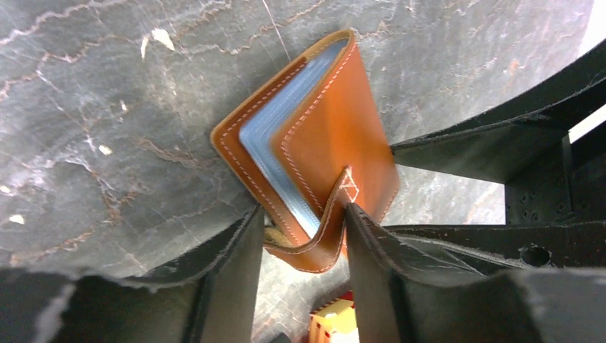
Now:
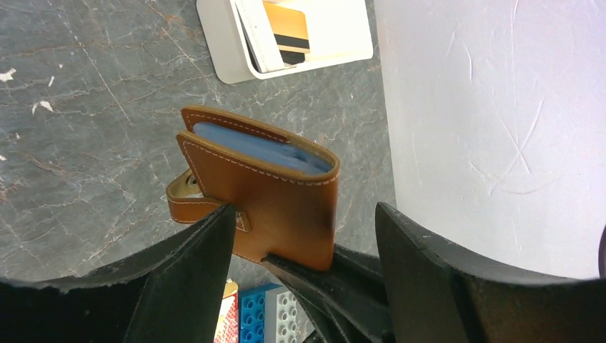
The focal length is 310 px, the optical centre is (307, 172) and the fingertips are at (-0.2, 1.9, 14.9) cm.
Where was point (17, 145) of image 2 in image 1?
[125, 124]
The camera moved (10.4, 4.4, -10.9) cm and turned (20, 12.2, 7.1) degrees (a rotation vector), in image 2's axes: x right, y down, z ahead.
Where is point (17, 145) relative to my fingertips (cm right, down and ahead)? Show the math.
Match in image 1: (125, 124)
Lens distortion: small
Corrected for the turn = (125, 124) rotated by (-20, -12.2, -7.1) degrees = (18, 267)
Disparity in y = 267 − 145 = 122 px
Pixels from centre = 267 − 172 = 95 px
Depth = (focal length × move down − pixels from centre × move ahead) / disparity = (310 × 4.4 − 95 × (-10.9)) / 122 = (1364 − (-1035.5)) / 122 = 2399.5 / 122 = 19.7 cm
Right of the camera ≈ -18.7 cm
Down from the camera ≈ -1.7 cm
Offset = (right, down, depth) − fingertips = (-18.7, -1.7, 19.7) − (-0.2, 1.9, 14.9) = (-18.5, -3.6, 4.8) cm
Between the fingers? no
